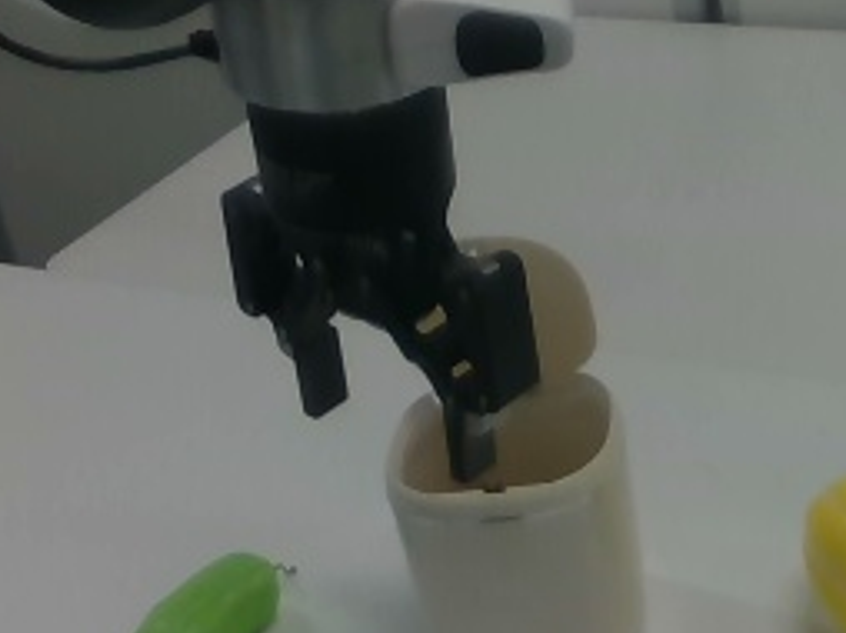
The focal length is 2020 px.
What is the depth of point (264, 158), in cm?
75.3
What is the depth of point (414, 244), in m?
0.768
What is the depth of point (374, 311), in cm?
78.9
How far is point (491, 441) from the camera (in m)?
0.816
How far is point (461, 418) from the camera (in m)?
0.806
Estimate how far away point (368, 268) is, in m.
0.783
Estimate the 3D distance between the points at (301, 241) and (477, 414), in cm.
9.9
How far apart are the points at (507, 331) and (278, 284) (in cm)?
13.4
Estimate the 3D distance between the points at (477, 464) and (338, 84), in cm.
17.4
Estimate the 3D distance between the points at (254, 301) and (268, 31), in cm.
16.9
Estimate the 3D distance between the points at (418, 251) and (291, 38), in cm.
10.1
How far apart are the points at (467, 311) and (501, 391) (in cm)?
3.6
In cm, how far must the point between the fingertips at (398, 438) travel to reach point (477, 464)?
5.4
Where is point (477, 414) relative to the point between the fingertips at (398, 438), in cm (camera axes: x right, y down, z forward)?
3.9, -0.9, -5.2
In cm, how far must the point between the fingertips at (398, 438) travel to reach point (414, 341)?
8.0
